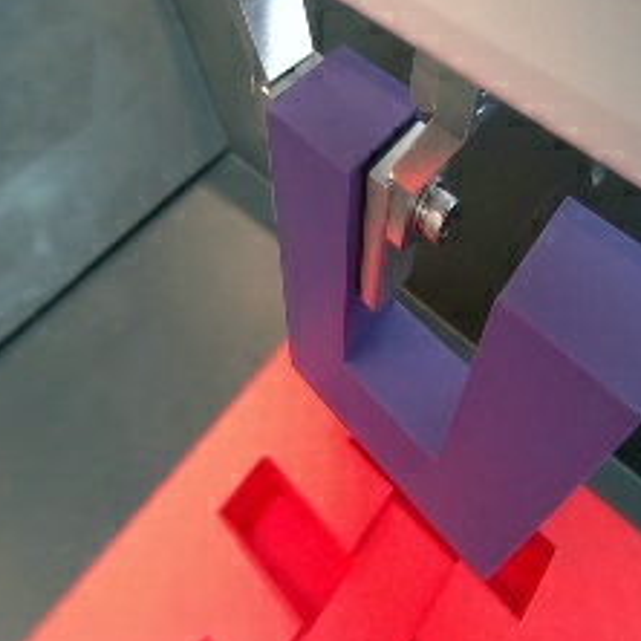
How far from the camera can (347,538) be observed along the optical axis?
0.223m

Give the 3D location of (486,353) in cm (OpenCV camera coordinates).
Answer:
(4.1, 0.6, 11.3)

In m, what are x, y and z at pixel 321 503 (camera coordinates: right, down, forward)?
(0.001, 0.071, 0.232)

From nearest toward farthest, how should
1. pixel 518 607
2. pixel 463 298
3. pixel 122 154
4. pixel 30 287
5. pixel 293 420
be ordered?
pixel 518 607 < pixel 293 420 < pixel 463 298 < pixel 30 287 < pixel 122 154

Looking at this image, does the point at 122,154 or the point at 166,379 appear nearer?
the point at 166,379

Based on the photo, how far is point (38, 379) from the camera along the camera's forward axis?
0.352 metres

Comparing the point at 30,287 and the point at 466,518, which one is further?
the point at 30,287

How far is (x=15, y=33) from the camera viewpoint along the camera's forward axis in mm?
390

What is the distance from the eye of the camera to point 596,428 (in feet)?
0.322

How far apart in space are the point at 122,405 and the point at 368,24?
270mm

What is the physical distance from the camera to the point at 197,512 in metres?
0.235

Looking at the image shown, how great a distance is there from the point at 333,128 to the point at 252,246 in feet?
0.937

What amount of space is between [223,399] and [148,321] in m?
0.092

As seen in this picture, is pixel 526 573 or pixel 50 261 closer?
pixel 526 573

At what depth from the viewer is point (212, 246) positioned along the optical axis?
40.4cm

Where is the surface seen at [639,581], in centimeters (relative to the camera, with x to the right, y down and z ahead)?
(14.4, 8.9, 20.1)

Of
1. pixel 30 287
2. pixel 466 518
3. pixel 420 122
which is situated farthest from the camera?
pixel 30 287

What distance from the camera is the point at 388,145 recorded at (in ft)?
0.389

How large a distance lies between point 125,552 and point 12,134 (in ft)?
1.011

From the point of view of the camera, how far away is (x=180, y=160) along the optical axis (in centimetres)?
44.4

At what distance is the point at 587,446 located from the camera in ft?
0.337

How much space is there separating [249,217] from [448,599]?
0.978 ft
